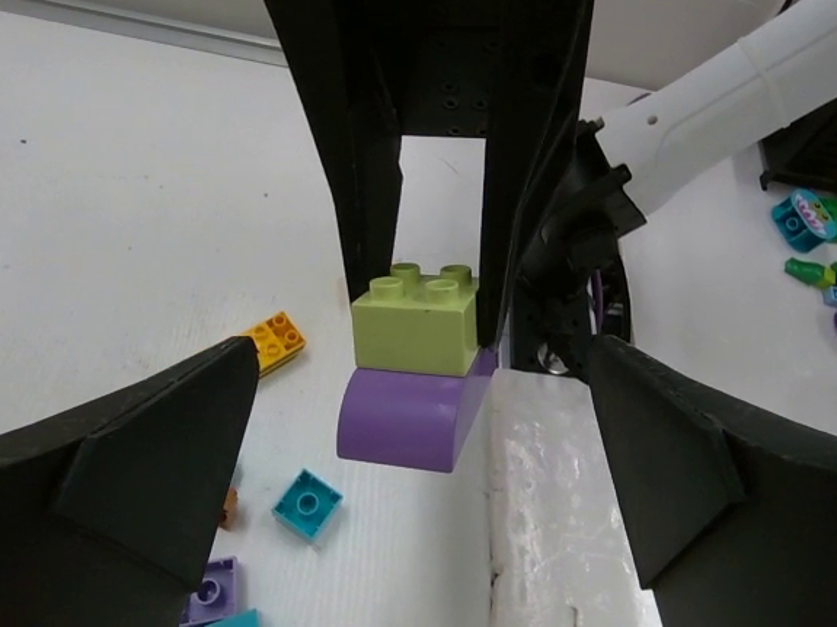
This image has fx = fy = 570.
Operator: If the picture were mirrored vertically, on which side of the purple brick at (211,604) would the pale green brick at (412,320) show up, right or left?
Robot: right
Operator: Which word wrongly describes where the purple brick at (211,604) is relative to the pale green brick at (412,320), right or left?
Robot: right
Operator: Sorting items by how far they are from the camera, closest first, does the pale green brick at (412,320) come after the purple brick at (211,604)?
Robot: no
